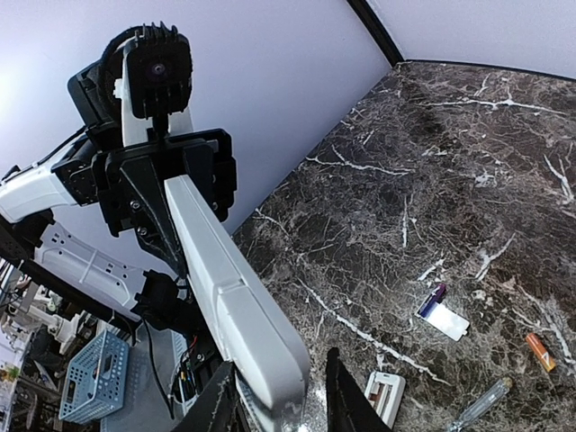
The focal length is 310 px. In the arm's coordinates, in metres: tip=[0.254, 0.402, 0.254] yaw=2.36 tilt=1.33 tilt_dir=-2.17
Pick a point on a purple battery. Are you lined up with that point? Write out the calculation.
Purple battery: pixel (432, 300)
Spot straight below the gripper: (280, 373)
Offset right in the picture ≈ 0.028 m
Offset up in the picture ≈ 0.125 m
Picture right, in the arm's axes = (cos(yaw), sin(yaw)) = (cos(2.36), sin(2.36)) = (-0.710, 0.704)
Picture up, in the arm's axes = (-sin(yaw), cos(yaw)) = (-0.704, -0.710)
Move = offset right × picture right + offset up × picture up = 0.028 × (-0.710, 0.704) + 0.125 × (-0.704, -0.710) = (-0.108, -0.069) m
Target = tip + move = (0.254, 0.402) + (-0.108, -0.069) = (0.146, 0.333) m
Distance to move = √((-0.108)² + (-0.069)²) = 0.128 m
Lined up (within 0.02 m)? 0.128 ≥ 0.02, so no
